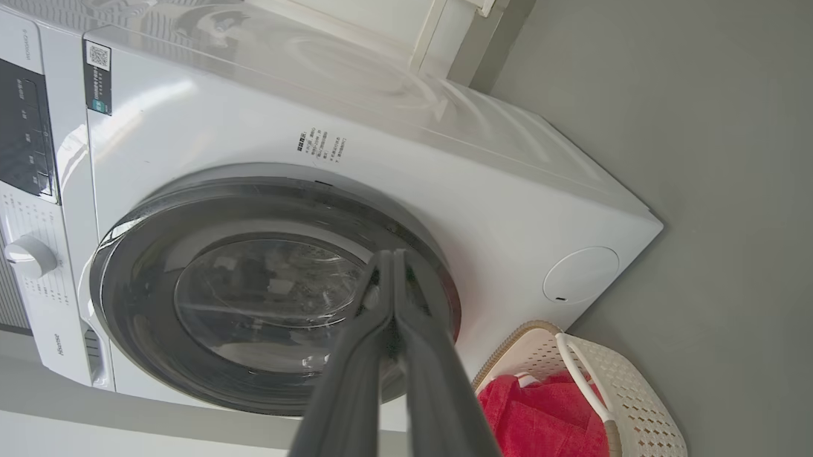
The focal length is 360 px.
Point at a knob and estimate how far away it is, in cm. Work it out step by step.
Location: (33, 261)
Endpoints: (16, 240), (44, 274)
Span in pixels = √((44 − 16)² + (274 − 240)²) = 44 px
Real span ≈ 5.1 cm
Depth = focal length × real span ÷ span in pixels = 360 × 5.1 ÷ 44 = 41.7 cm
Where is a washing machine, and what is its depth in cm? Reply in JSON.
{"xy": [224, 153], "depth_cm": 36.1}
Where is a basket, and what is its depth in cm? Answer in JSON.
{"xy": [644, 438], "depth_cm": 33.1}
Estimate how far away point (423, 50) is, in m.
0.986
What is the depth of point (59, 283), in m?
0.456
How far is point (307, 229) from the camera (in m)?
0.378
